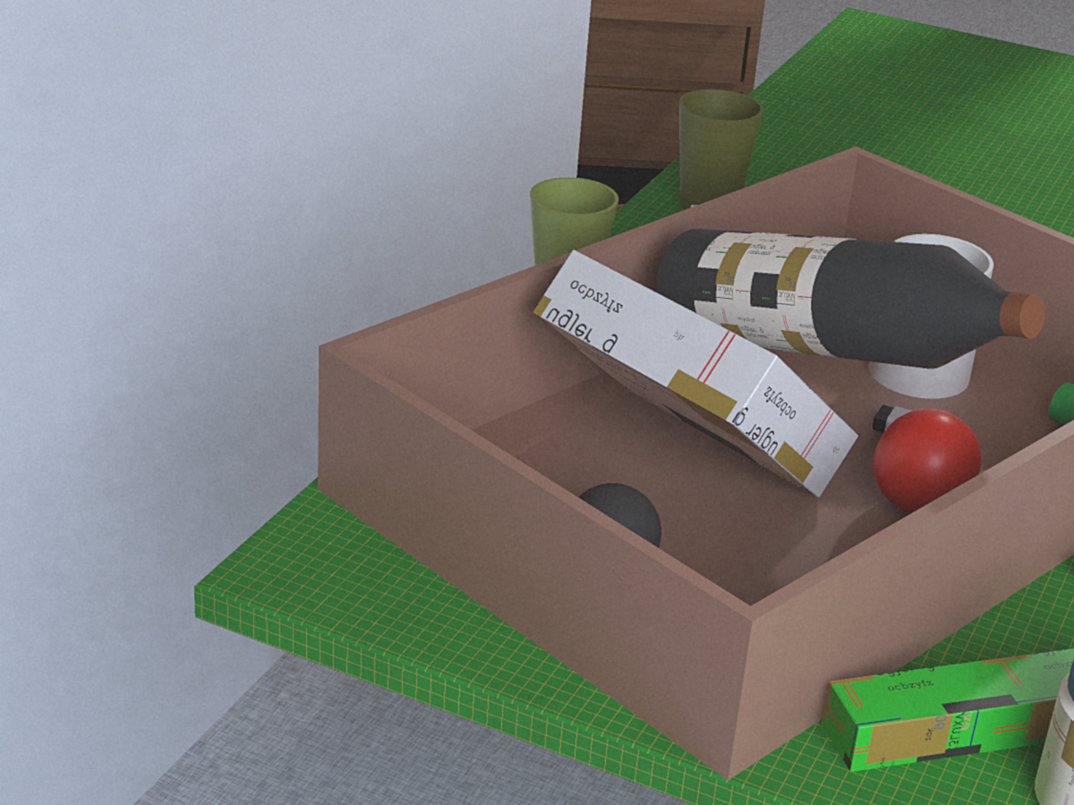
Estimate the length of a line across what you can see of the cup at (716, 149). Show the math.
Actual span ≈ 6.9 cm
Edge pixels: (679, 149), (753, 149)
Apparent span = 753 − 679 = 74 px
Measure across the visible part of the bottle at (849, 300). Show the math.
Actual span ≈ 8.6 cm
Edge pixels: (843, 358), (857, 239)
Apparent span = √((857 − 843)² + (358 − 239)²) = 120 px
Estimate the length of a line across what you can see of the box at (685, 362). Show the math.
Actual span ≈ 25.1 cm
Edge pixels: (550, 286), (846, 454)
Apparent span = √((846 − 550)² + (454 − 286)²) = 340 px
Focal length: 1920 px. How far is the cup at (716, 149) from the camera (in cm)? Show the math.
Distance = focal length × actual span ÷ apparent span = 1920 × 6.9 ÷ 74 = 179.0 cm
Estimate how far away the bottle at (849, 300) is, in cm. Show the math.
Distance = focal length × actual span ÷ apparent span = 1920 × 8.6 ÷ 120 = 137.6 cm
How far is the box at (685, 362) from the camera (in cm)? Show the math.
Distance = focal length × actual span ÷ apparent span = 1920 × 25.1 ÷ 340 = 141.7 cm
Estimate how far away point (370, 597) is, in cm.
128.7
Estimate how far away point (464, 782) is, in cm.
209.3
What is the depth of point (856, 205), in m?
1.71
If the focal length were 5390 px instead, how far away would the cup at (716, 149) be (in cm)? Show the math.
Distance = focal length × actual span ÷ apparent span = 5390 × 6.9 ÷ 74 = 502.6 cm
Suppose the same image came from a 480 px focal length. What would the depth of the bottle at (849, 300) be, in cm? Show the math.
Distance = focal length × actual span ÷ apparent span = 480 × 8.6 ÷ 120 = 34.4 cm
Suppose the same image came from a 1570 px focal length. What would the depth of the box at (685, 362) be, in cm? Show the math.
Distance = focal length × actual span ÷ apparent span = 1570 × 25.1 ÷ 340 = 115.9 cm
